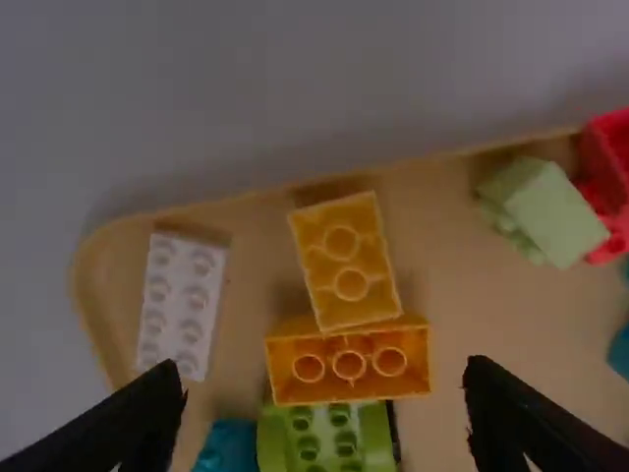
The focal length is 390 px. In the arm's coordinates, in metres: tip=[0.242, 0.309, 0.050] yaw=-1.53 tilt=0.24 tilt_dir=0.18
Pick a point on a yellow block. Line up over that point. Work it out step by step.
Yellow block: pixel (346, 265)
Spot straight below the gripper: (328, 302)
Gap right in the image: about 0.007 m
Gap up in the image: about 0.015 m
Image right, in the arm's axes = (cos(yaw), sin(yaw)) = (cos(-1.53), sin(-1.53)) = (0.041, -0.999)
Image up, in the arm's axes = (-sin(yaw), cos(yaw)) = (0.999, 0.041)
Move = gap right * image right + gap up * image up = 0.007 * (0.041, -0.999) + 0.015 * (0.999, 0.041) = (0.015, -0.006) m
Target = tip + move = (0.242, 0.309) + (0.015, -0.006) = (0.257, 0.303) m
Length of the move = sqrt(0.015^2 + (-0.006)^2) = 0.016 m
Lined up to begin with (within 0.02 m)? 0.016 < 0.02, so yes
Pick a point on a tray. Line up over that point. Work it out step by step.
Tray: pixel (447, 276)
Spot straight below the gripper: (328, 302)
Gap right in the image: about 0.051 m
Gap up in the image: about 0.002 m
Image right, in the arm's axes = (cos(yaw), sin(yaw)) = (cos(-1.53), sin(-1.53)) = (0.041, -0.999)
Image up, in the arm's axes = (-sin(yaw), cos(yaw)) = (0.999, 0.041)
Move = gap right * image right + gap up * image up = 0.051 * (0.041, -0.999) + 0.002 * (0.999, 0.041) = (0.004, -0.051) m
Target = tip + move = (0.242, 0.309) + (0.004, -0.051) = (0.246, 0.258) m
Length of the move = sqrt(0.004^2 + (-0.051)^2) = 0.051 m
Lined up to begin with (within 0.02 m)? 0.051 >= 0.02, so no
